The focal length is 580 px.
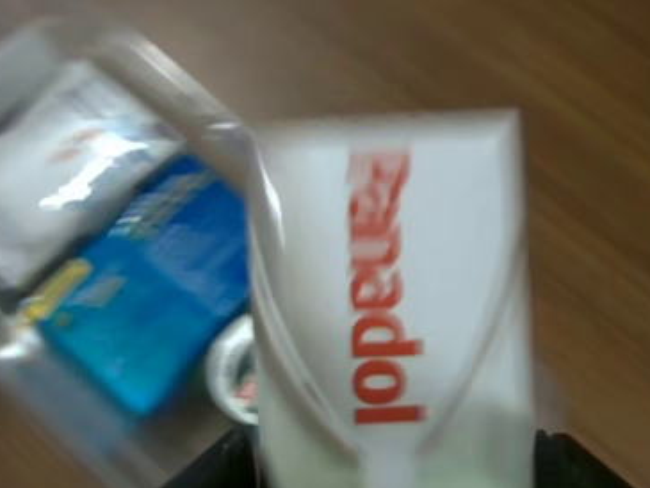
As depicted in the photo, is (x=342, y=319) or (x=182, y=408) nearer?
(x=342, y=319)

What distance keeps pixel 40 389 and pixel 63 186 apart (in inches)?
4.15

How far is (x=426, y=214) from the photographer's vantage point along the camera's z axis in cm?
8.4

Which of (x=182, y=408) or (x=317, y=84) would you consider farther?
(x=317, y=84)

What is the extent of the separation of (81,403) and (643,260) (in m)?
0.325

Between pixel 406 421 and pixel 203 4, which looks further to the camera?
pixel 203 4

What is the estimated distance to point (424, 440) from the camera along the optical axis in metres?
0.077

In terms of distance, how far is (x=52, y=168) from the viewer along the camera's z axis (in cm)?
30.9

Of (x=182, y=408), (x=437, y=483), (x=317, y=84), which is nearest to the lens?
(x=437, y=483)

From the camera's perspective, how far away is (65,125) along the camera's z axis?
1.050 feet

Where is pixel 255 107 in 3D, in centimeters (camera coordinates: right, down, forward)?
(-4.1, -8.5, 37.0)

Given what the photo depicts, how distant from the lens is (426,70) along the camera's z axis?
0.377 meters

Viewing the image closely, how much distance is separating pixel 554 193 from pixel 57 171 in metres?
0.277

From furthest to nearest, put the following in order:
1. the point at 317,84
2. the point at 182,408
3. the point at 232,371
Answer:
the point at 317,84, the point at 182,408, the point at 232,371

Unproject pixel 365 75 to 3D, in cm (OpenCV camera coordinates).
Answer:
(2.8, -10.9, 37.6)

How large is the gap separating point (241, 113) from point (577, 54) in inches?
9.07

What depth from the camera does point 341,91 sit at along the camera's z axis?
372mm

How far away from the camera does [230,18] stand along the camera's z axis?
1.291 ft

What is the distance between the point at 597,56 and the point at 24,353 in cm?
39.5

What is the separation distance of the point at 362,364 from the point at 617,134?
0.345 metres

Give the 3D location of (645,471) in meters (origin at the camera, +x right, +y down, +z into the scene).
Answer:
(0.173, 0.123, 0.289)

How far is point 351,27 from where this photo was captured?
0.389 meters

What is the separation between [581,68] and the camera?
37.4cm
